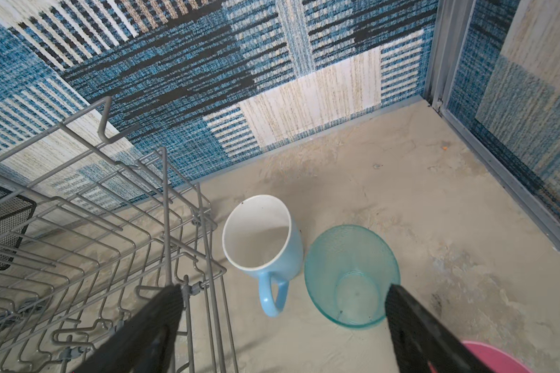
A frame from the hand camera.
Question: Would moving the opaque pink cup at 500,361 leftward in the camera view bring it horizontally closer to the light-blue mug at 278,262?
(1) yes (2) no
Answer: (1)

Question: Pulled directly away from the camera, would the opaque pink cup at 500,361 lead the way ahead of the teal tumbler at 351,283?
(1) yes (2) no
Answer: (2)

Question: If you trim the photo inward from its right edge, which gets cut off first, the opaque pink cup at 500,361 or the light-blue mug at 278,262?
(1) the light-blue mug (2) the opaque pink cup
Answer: (2)

